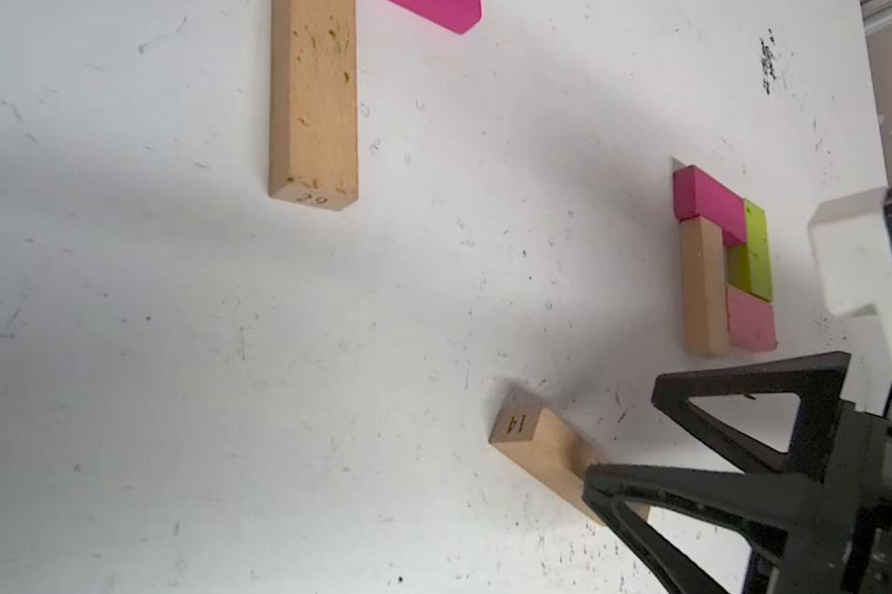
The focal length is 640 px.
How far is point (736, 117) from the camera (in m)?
0.464
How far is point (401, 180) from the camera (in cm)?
24.4
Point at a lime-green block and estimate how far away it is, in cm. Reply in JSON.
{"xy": [747, 258], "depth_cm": 40.6}
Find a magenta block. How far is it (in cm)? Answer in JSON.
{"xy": [753, 313], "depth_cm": 39.4}
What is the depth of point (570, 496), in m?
0.267
